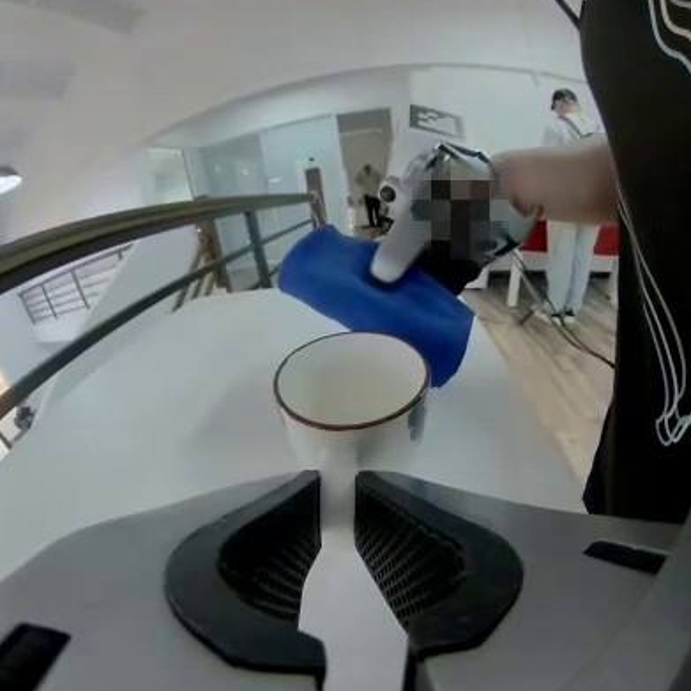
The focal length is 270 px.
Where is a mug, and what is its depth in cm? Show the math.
Position in the image: (350, 389)
Opposite edges: (296, 450), (425, 407)
Apparent span = √((425 − 296)² + (450 − 407)²) = 136 px
Actual span ≈ 6.3 cm
Distance = focal length × actual span ÷ apparent span = 270 × 6.3 ÷ 136 = 12.5 cm
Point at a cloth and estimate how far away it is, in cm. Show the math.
Position in the image: (322, 274)
Opposite edges: (296, 246), (464, 350)
Apparent span = √((464 − 296)² + (350 − 246)²) = 198 px
Actual span ≈ 13.6 cm
Distance = focal length × actual span ÷ apparent span = 270 × 13.6 ÷ 198 = 18.5 cm
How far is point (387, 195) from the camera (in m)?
0.247
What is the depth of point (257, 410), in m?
0.263
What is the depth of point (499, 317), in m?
2.348
